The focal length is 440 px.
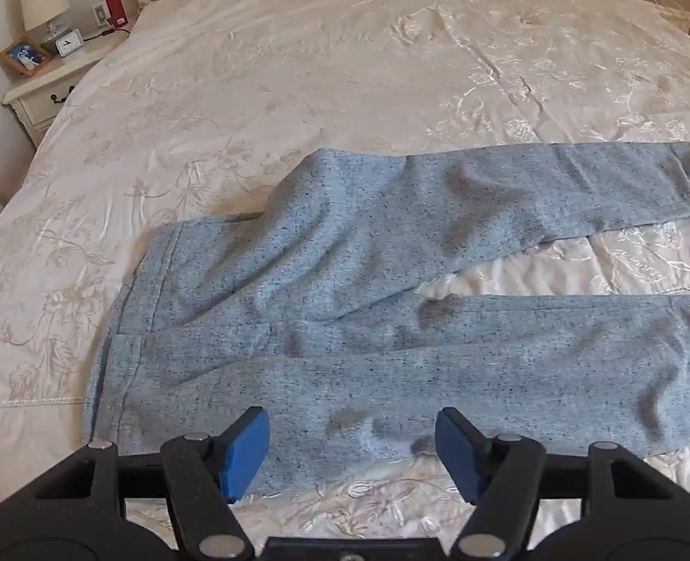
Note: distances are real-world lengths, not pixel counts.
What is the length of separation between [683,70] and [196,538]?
1182 mm

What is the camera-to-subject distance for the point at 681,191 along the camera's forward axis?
1.631ft

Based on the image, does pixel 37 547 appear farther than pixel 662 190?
No

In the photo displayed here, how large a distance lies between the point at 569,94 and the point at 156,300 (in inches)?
28.15

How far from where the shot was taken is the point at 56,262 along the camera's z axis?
462 millimetres

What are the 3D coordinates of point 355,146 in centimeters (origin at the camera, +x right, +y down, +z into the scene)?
(1.4, -17.4, 54.9)

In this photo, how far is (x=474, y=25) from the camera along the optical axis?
87.2cm

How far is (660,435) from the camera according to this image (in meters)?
0.290

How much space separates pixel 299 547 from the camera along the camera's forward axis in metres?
0.058

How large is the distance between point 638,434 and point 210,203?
1.680 feet

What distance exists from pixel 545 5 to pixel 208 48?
3.000 feet

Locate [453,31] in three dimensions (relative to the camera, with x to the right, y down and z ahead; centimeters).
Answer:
(23.6, -56.3, 84.4)

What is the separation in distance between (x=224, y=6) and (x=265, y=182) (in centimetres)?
89.3

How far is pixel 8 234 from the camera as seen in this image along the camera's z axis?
19.97 inches

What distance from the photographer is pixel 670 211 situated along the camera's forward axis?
0.473 metres

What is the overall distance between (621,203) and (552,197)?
12.4 centimetres

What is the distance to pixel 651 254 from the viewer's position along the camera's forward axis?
428mm

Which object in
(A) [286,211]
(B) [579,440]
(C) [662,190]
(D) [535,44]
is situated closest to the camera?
(B) [579,440]

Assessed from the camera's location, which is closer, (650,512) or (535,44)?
(650,512)

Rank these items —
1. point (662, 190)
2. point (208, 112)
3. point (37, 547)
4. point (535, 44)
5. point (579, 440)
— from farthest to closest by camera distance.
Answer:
1. point (535, 44)
2. point (208, 112)
3. point (662, 190)
4. point (579, 440)
5. point (37, 547)

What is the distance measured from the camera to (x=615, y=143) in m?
0.556

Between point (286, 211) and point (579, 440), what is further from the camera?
point (286, 211)

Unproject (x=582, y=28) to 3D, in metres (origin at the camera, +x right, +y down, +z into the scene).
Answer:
(0.600, -0.665, 0.870)
